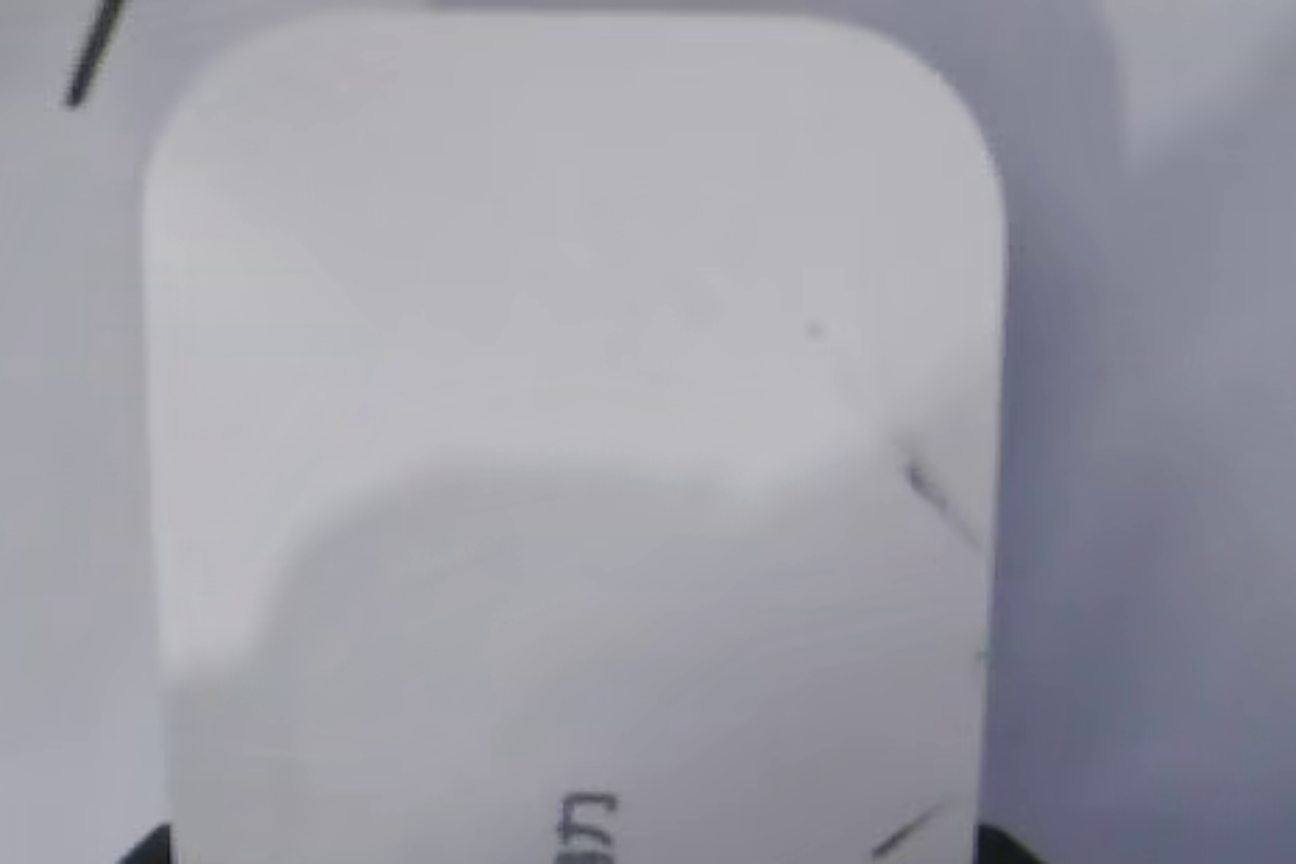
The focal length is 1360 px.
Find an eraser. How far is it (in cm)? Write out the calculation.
Position in the image: (581, 558)
Opposite edges: (163, 674), (985, 674)
Size in pixels = 985 - 163 = 822 px
Actual size: about 5.9 cm
Depth = focal length * actual size / size in pixels = 1360 * 5.9 / 822 = 9.8 cm
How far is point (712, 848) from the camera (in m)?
0.10
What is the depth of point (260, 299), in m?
0.09
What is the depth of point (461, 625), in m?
0.10
